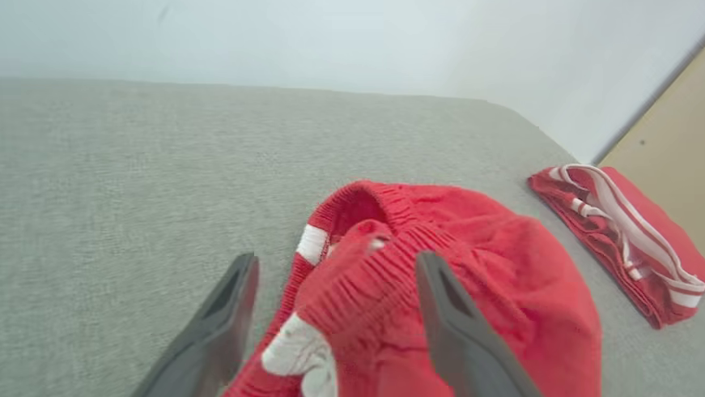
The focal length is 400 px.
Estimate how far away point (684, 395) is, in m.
0.28
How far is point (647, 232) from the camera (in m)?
0.31
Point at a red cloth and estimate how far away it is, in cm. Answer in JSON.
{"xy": [643, 247], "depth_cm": 31.2}
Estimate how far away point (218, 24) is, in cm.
44.4
